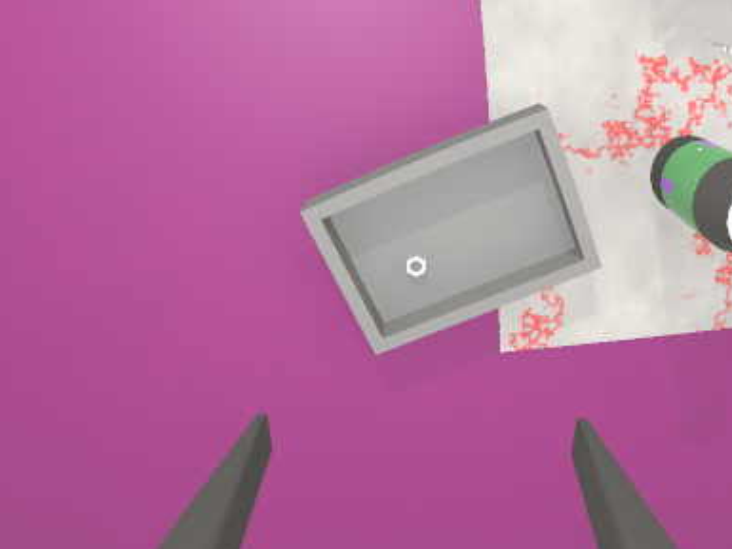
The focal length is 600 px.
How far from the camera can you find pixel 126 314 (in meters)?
0.338

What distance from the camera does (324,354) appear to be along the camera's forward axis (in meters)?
0.340

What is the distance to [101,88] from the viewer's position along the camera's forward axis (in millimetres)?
286

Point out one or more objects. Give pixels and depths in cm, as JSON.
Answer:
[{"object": "tray", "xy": [459, 227], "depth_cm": 30.0}, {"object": "bolt", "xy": [719, 46], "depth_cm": 25.0}, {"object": "bottle", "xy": [725, 198], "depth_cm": 21.6}, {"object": "nut", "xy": [421, 261], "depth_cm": 30.3}]

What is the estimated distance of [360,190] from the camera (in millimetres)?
278

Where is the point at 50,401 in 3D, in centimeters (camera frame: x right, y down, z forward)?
(-22.0, 8.4, 37.0)

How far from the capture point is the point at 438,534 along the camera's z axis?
1.292 feet

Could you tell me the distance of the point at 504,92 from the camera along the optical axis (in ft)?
0.901

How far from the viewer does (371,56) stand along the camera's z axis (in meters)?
0.274

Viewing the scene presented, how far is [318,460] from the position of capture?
1.219ft
